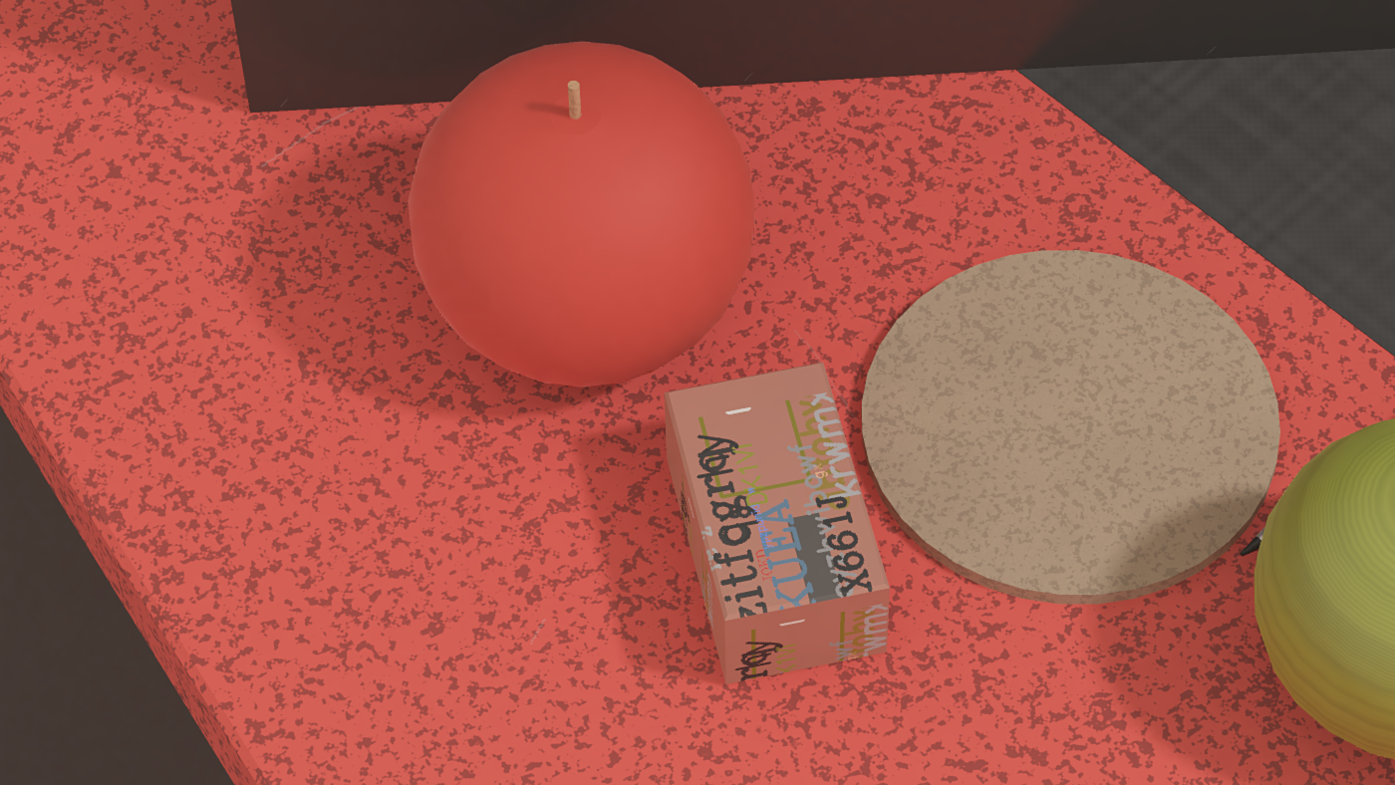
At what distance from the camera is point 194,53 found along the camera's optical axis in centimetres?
96.6

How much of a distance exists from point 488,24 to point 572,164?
88mm

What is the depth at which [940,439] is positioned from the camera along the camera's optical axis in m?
0.894

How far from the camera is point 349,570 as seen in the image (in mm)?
881

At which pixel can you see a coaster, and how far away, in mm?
(1070, 426), 895 mm

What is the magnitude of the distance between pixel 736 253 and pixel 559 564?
7.9cm

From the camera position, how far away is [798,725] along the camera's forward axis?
2.812 ft

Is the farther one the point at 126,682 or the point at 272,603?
the point at 126,682

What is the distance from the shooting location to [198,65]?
964 millimetres

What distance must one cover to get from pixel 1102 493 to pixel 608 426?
113 mm

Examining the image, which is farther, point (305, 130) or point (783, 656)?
point (305, 130)

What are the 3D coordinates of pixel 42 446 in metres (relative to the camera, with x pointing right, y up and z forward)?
(-0.150, -0.012, 0.911)

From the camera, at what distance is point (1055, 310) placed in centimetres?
91.4

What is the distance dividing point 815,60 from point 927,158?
0.119 ft

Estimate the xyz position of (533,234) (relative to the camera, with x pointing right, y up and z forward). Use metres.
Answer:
(-0.035, 0.034, 0.855)

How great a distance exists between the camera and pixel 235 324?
0.920m

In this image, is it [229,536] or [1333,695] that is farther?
[229,536]

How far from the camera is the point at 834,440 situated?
2.839ft
